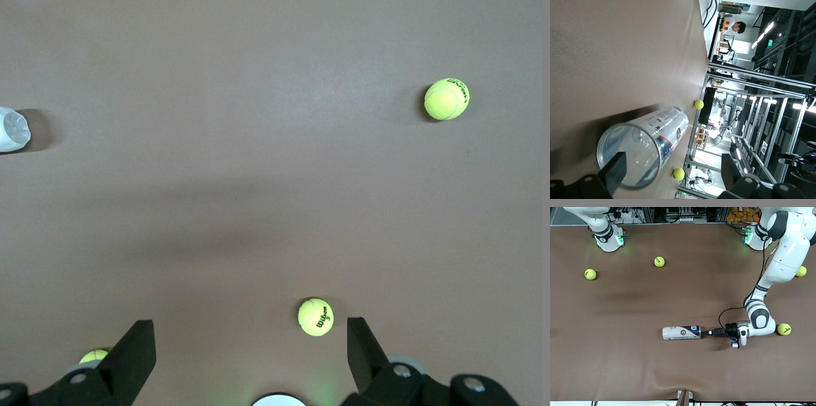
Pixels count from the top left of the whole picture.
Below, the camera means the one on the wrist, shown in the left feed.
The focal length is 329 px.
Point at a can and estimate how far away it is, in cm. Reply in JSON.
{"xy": [11, 129], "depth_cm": 55.6}
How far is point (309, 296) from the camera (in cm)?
66.4
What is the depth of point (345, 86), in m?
0.575
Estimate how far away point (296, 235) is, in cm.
63.7
